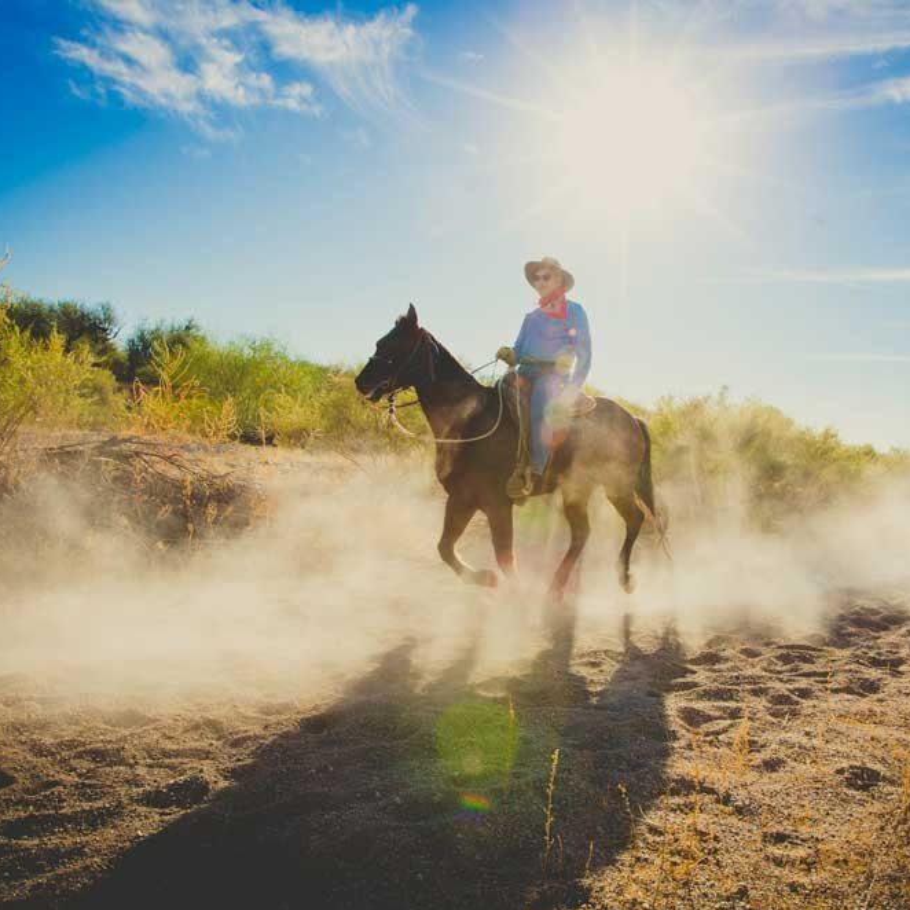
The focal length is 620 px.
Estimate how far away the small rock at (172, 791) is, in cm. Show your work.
Endpoints: (144, 805), (212, 782)
Real span ≈ 31.2 cm
Span in pixels = √((212 - 144)² + (805 - 782)²) = 72 px
Distance = focal length × real span / span in pixels = 620 × 31.2 / 72 = 268.7 cm
